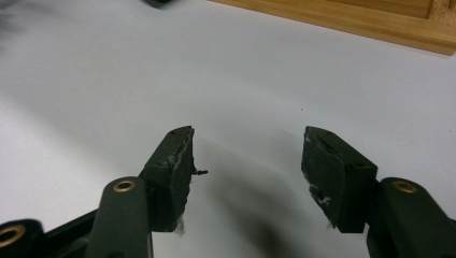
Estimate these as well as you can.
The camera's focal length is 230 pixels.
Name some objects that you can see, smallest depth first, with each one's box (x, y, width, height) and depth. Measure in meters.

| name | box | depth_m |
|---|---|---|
| black object | [301, 127, 155, 131] | 0.064 |
| black object | [0, 126, 206, 132] | 0.069 |
| wooden tray | [211, 0, 245, 55] | 0.158 |

